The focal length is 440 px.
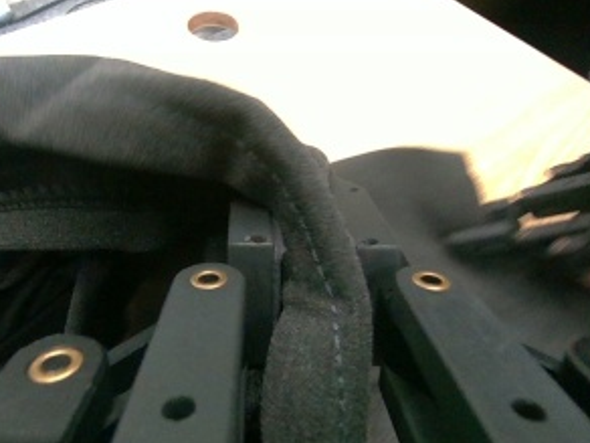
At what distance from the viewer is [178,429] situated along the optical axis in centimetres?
4.7

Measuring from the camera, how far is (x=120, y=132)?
0.099m

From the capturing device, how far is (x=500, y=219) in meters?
0.295

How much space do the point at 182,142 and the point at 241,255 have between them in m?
0.033

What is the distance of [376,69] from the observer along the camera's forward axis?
0.398 metres

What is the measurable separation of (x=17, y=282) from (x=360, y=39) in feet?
1.165

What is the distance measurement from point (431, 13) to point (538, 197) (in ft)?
0.877

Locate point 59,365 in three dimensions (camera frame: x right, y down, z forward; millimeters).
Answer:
(-33, 20, 59)

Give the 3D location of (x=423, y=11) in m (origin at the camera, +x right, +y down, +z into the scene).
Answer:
(0.132, -0.217, 0.459)

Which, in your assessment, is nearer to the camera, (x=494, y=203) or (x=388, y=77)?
(x=494, y=203)

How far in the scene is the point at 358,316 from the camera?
0.261ft

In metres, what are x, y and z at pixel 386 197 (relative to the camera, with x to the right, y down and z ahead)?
(0.065, -0.017, 0.319)

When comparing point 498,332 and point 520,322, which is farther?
point 520,322

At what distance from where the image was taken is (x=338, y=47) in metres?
0.407

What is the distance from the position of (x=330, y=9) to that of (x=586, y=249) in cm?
32.2

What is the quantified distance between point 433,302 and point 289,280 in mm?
28

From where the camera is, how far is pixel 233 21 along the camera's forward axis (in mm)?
411

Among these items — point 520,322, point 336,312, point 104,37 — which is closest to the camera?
point 336,312

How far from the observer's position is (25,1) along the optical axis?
0.391 metres

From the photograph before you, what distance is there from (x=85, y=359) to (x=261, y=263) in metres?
0.036

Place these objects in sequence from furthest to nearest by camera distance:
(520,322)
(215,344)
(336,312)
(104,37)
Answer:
(104,37)
(520,322)
(336,312)
(215,344)

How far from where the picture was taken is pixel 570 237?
10.23 inches

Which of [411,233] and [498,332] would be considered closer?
[498,332]
